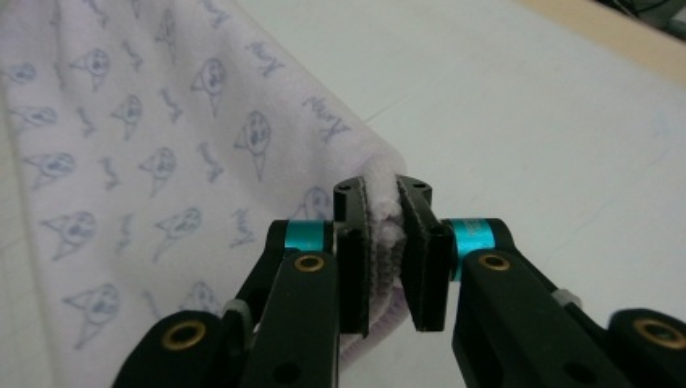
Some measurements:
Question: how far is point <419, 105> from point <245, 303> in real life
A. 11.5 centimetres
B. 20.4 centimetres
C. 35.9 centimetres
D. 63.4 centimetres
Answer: B. 20.4 centimetres

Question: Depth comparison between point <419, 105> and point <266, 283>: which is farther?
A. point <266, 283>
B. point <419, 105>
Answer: B. point <419, 105>

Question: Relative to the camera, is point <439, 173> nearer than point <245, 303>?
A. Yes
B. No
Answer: B. No

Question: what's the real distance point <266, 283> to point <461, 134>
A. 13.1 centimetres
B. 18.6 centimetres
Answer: B. 18.6 centimetres

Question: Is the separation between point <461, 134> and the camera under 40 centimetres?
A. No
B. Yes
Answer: B. Yes

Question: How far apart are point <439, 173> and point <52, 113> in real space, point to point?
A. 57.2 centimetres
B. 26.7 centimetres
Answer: B. 26.7 centimetres

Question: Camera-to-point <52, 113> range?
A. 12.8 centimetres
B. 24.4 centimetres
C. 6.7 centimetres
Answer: B. 24.4 centimetres

